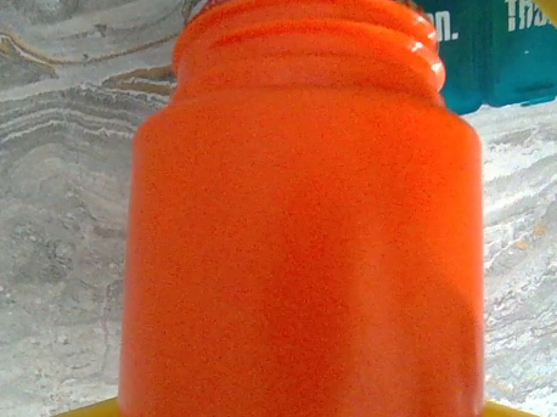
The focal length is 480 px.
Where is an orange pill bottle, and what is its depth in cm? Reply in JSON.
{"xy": [298, 264], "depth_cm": 5.7}
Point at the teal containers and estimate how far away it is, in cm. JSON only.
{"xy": [499, 39], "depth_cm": 10.3}
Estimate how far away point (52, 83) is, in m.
0.105
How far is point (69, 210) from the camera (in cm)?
11.4
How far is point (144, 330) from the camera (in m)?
0.063
